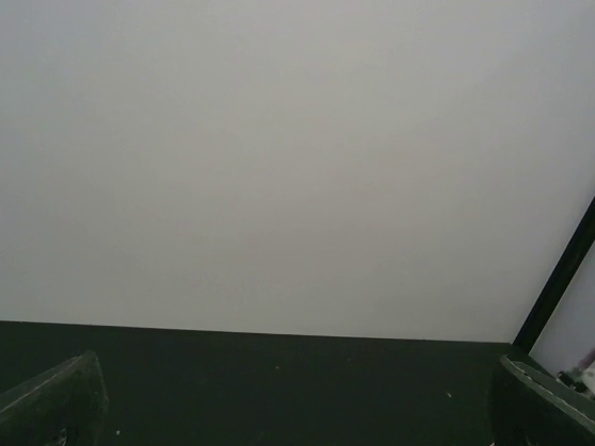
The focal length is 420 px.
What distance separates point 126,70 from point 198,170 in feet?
0.510

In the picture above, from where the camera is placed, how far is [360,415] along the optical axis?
58.7cm

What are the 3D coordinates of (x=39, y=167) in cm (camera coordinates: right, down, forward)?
(-33.2, -7.2, 53.7)

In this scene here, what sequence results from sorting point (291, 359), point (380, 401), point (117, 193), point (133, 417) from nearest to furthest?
point (133, 417) → point (117, 193) → point (380, 401) → point (291, 359)

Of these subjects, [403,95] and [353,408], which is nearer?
[353,408]

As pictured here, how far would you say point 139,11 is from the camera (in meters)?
0.498

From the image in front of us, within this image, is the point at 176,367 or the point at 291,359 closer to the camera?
the point at 176,367

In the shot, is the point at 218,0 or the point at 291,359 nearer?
the point at 218,0

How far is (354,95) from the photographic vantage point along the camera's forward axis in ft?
2.027

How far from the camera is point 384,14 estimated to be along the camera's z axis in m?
0.583

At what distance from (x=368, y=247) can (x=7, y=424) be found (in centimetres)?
69.8

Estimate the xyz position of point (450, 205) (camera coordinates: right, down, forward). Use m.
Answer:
(0.275, -0.030, 0.755)

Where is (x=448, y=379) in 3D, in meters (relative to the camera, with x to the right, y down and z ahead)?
(0.268, 0.278, 0.732)

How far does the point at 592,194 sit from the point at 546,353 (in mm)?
367

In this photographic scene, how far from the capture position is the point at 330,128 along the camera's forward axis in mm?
628

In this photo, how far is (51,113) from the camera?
51.5 centimetres

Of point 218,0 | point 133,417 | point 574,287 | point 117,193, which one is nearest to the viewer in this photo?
point 133,417

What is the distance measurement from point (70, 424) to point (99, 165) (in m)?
0.535

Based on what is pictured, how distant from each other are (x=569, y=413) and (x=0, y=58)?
0.604 meters

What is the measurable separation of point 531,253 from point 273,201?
0.579m

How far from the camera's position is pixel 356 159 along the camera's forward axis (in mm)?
661

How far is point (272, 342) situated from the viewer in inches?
27.35

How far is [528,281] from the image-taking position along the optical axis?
2.974 feet
